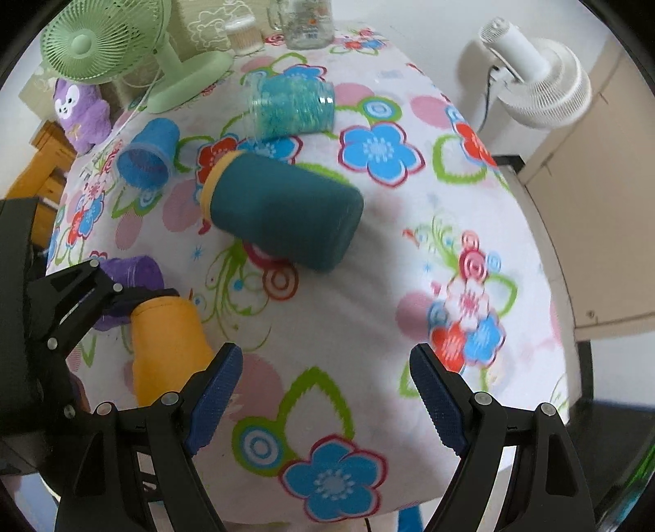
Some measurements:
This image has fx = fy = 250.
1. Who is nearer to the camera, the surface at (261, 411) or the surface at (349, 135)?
The surface at (261, 411)
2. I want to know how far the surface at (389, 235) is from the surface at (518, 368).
0.161 metres
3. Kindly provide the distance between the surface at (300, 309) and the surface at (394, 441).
0.126 metres
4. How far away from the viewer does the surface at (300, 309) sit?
0.188 metres
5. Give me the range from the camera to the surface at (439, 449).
0.151 metres
